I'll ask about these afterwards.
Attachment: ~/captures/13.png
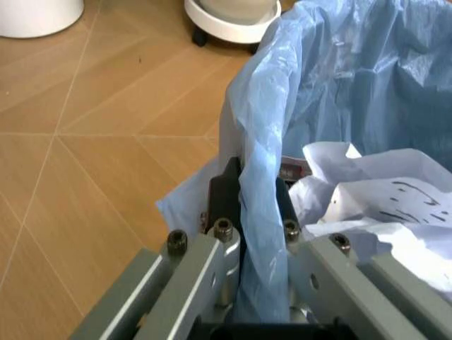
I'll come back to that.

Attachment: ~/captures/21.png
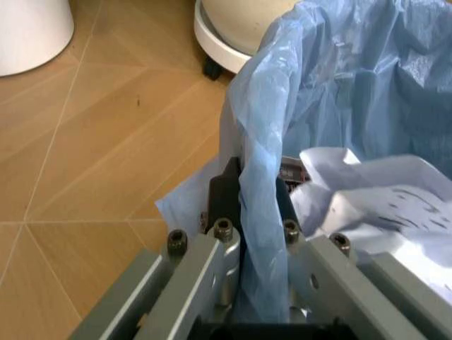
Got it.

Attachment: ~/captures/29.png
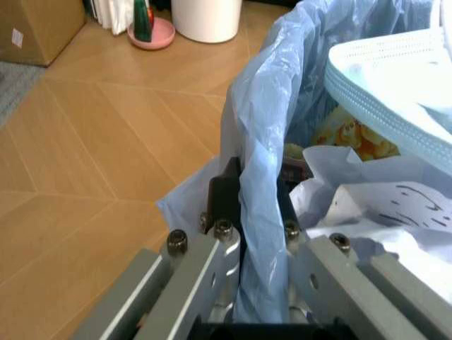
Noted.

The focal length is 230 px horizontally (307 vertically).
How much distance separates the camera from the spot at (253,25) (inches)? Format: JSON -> {"result_in": 49.1}
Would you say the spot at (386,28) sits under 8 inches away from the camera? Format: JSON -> {"result": true}
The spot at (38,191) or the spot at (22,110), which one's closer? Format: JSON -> {"result": "spot at (38,191)"}
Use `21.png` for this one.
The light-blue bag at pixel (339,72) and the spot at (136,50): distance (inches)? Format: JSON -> {"result_in": 28.7}
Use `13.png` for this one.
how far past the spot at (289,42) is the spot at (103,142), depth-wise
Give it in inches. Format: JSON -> {"result_in": 19.5}
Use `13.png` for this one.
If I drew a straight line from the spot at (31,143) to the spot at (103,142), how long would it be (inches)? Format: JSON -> {"result_in": 6.8}
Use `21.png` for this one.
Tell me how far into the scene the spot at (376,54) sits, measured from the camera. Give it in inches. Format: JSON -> {"result_in": 6.5}
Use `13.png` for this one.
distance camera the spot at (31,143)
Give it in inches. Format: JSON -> {"result_in": 22.9}
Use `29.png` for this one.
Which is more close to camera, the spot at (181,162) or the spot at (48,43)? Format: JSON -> {"result": "spot at (181,162)"}
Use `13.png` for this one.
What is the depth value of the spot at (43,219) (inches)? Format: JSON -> {"result_in": 19.5}
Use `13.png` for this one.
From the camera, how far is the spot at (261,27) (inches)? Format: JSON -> {"result_in": 32.8}
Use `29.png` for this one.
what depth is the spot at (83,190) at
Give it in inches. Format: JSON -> {"result_in": 23.6}
